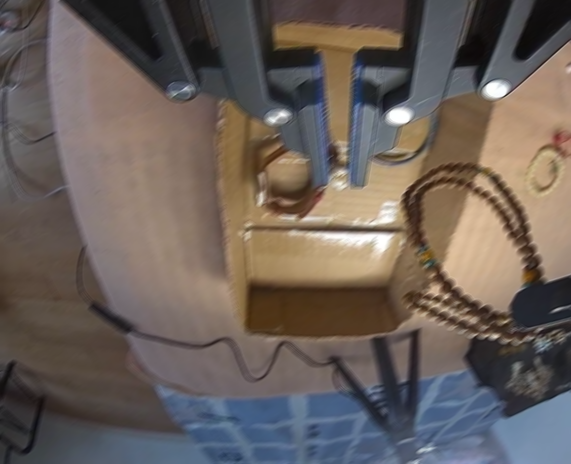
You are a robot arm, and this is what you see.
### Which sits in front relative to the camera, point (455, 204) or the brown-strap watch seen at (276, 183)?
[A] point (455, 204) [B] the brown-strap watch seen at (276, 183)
A

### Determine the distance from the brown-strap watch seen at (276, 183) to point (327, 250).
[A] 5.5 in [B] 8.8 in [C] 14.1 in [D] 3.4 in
D

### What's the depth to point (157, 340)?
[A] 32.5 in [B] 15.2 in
B

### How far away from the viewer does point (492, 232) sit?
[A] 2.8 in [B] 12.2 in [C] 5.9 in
B

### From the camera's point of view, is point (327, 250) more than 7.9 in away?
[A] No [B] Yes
B

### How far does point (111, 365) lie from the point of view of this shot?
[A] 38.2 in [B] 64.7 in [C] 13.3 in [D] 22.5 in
A

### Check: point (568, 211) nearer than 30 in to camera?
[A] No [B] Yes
B

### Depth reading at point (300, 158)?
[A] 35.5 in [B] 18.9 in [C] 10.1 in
C

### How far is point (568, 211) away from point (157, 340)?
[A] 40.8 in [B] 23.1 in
B

